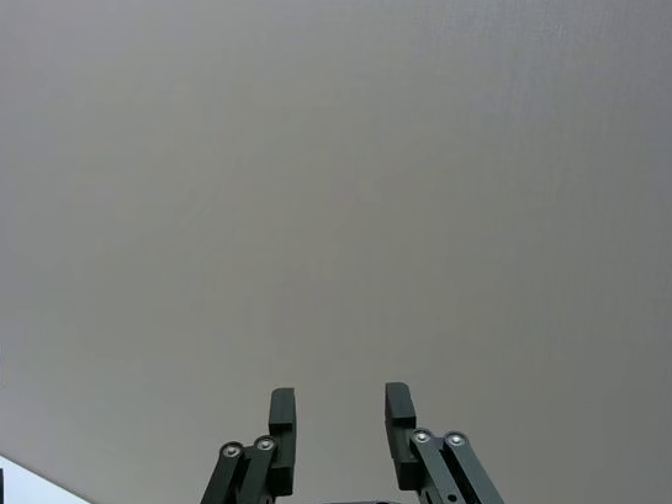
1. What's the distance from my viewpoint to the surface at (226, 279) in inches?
13.2 inches.
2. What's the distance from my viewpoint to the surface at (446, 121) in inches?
10.8 inches.
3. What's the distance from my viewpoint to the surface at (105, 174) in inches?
14.9 inches.
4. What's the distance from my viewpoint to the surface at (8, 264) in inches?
16.7 inches.
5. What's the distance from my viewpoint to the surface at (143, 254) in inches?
14.4 inches.
